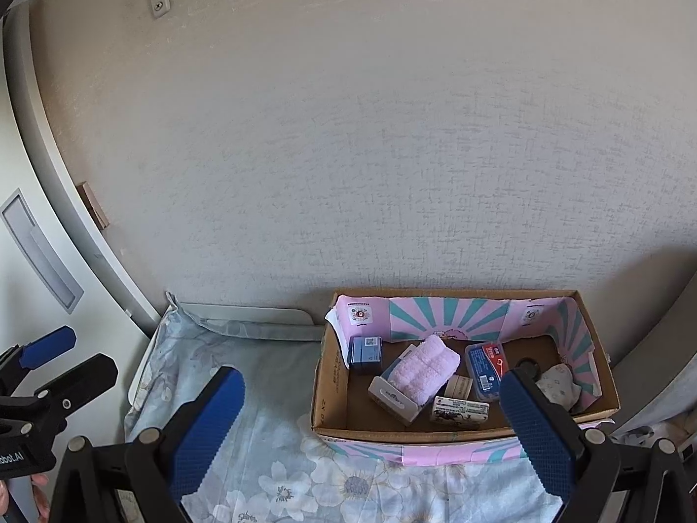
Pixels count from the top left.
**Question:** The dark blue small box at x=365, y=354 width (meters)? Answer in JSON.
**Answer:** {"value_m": 0.04}

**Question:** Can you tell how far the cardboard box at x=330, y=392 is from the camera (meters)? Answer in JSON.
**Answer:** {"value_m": 0.29}

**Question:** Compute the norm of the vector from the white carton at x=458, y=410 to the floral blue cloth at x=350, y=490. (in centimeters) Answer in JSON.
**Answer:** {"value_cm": 16}

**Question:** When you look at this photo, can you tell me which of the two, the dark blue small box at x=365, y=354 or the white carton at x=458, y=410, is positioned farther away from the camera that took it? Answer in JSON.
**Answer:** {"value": "dark blue small box"}

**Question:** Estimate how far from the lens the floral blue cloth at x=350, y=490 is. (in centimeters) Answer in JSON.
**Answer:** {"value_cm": 29}

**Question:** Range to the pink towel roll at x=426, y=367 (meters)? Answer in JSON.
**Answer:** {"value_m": 0.32}

